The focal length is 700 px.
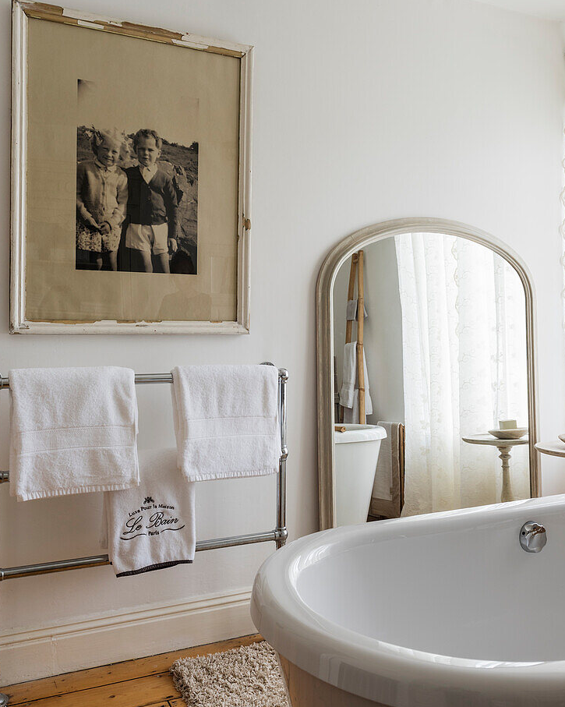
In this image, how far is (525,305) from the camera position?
2.86 m

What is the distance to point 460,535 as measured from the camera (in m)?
1.85

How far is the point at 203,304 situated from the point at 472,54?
5.03ft

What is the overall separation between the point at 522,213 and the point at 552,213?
0.57ft

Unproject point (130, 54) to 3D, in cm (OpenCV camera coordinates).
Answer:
(-46, -91, 209)

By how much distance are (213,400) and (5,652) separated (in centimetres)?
90

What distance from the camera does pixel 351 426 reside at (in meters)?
2.43

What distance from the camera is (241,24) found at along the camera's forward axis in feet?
7.44

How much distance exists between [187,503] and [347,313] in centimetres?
85

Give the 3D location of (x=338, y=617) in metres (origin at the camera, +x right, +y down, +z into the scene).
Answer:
(0.13, 0.62, 1.65)

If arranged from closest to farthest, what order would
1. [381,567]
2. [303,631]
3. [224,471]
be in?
[303,631], [381,567], [224,471]

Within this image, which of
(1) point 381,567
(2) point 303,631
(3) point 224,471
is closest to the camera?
(2) point 303,631

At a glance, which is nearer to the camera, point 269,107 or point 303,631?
point 303,631

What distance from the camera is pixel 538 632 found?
76.6 inches

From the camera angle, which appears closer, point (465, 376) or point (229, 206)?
point (229, 206)

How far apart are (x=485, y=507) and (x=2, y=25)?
6.25 feet

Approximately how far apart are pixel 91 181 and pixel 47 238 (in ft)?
0.71

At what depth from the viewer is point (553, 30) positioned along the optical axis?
2.92 m

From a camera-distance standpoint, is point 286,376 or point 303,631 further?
point 286,376

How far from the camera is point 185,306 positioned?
219 centimetres

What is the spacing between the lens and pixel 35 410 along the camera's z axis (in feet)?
6.01

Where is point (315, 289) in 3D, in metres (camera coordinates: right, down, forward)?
(0.11, -0.22, 2.41)

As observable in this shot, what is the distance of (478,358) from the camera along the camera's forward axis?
2.72 meters
